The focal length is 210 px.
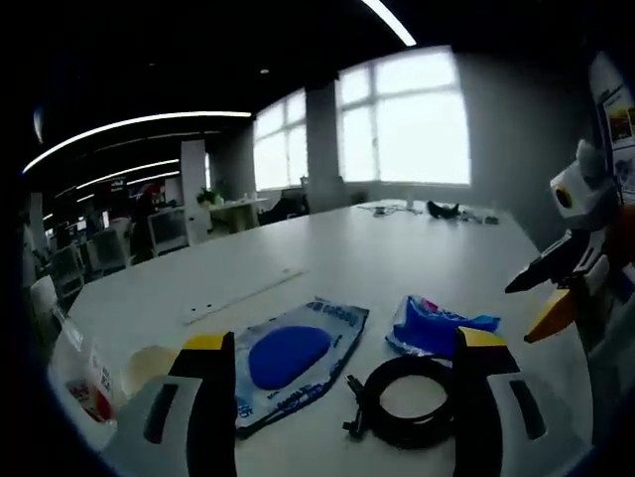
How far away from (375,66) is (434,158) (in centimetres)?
154.7

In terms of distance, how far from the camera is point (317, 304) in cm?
31.0

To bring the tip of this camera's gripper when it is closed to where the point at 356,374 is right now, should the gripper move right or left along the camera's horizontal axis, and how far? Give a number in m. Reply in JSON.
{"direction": "right", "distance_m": 0.023}

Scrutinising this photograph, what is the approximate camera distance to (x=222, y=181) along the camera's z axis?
206.85 inches

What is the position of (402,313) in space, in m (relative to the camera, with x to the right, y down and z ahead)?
(0.083, 0.090, 0.252)

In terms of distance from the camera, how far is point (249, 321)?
11.59 inches

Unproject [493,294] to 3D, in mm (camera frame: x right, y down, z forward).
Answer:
(287, 94, 303)

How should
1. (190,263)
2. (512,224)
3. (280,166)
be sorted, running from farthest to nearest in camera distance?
(280,166), (512,224), (190,263)

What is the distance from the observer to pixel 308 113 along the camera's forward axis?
2945mm

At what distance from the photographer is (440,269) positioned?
43.2cm

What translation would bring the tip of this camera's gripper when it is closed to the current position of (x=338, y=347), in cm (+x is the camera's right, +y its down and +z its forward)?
(0.4, 7.3, 10.6)

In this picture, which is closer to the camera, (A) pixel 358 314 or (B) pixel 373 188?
(A) pixel 358 314

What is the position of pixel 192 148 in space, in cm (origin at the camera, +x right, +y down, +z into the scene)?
(-383.6, -251.4, 419.6)

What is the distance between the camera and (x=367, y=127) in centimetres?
244.5

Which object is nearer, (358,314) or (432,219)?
(358,314)

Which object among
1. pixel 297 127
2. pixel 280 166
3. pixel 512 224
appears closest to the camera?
pixel 512 224

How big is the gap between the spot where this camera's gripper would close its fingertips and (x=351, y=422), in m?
0.10

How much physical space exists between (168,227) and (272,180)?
2637 mm

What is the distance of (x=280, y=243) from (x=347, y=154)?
7.933ft

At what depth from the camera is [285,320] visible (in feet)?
0.91

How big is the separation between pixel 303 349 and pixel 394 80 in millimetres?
2890

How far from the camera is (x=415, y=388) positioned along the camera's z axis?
0.17 meters

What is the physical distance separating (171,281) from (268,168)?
3.99 metres

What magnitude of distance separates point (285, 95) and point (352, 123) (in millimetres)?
1730

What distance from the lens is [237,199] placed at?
16.221 feet

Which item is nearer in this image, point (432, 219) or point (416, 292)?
point (416, 292)

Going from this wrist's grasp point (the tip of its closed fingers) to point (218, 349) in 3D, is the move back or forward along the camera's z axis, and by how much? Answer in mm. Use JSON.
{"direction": "back", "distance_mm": 56}
